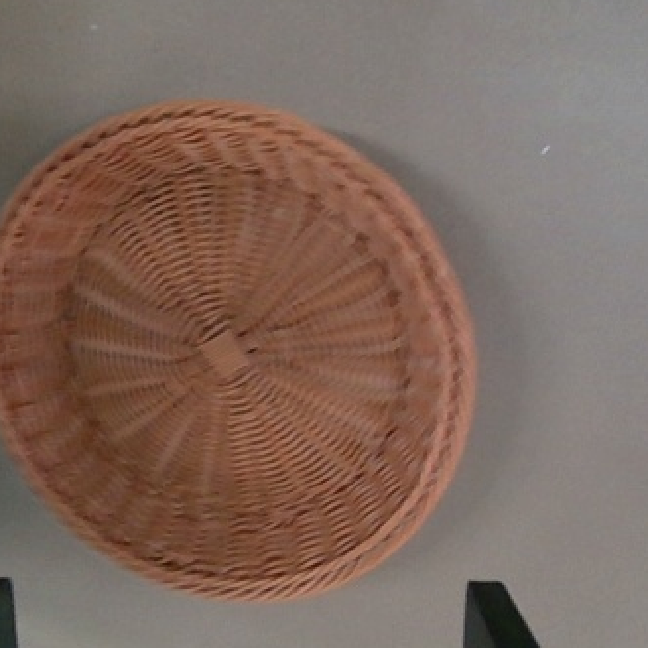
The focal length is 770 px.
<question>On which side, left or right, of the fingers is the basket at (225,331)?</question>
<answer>left</answer>
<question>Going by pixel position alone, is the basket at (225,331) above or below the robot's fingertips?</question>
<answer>above</answer>
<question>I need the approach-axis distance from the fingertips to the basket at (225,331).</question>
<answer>30.9cm</answer>
